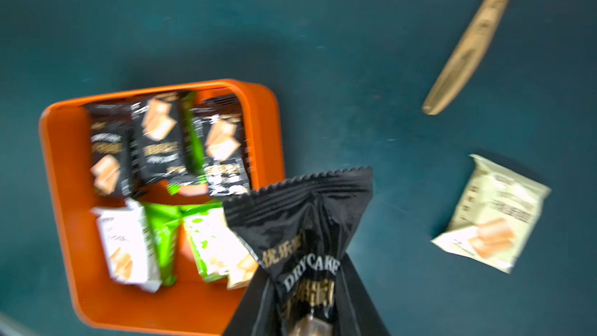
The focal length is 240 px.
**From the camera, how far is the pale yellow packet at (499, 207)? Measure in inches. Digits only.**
7

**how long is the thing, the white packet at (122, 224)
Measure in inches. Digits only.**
3

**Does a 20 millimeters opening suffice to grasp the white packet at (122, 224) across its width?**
Nope.

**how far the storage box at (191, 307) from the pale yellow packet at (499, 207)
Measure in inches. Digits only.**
11

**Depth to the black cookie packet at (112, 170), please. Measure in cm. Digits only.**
22

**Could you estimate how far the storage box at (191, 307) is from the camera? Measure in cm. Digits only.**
22

